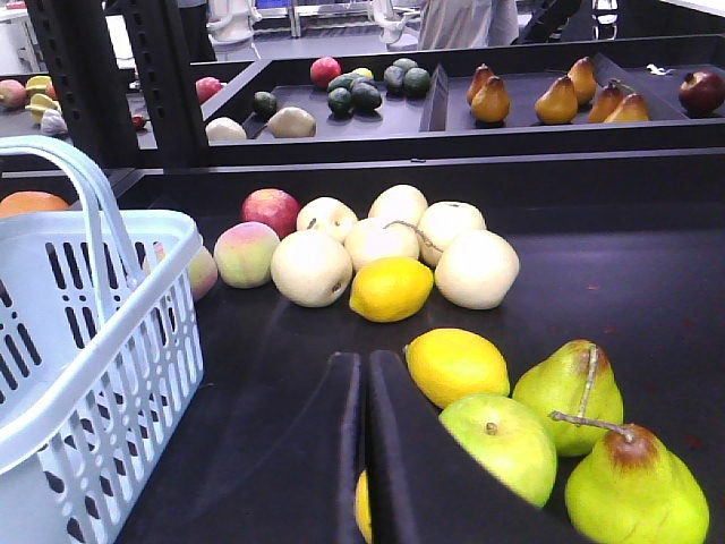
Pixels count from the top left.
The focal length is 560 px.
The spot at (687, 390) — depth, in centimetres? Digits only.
46.5
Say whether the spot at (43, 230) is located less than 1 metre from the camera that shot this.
Yes
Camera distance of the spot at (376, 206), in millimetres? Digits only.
690
